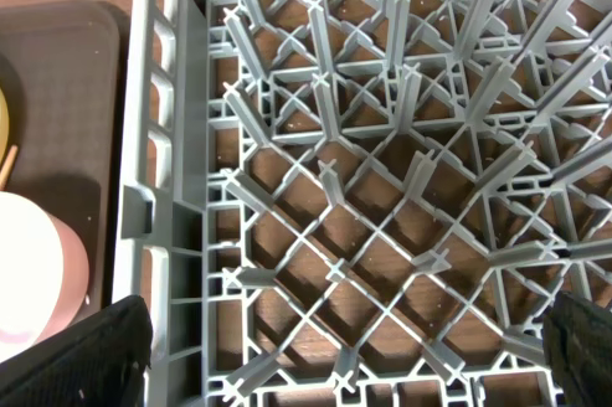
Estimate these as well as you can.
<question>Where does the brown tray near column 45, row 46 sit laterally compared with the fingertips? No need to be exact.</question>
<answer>Left: 10 inches.</answer>
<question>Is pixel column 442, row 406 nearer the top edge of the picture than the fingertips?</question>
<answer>No.</answer>
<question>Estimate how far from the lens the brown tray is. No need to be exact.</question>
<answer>14 inches.</answer>
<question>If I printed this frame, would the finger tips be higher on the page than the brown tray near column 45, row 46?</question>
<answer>No.</answer>
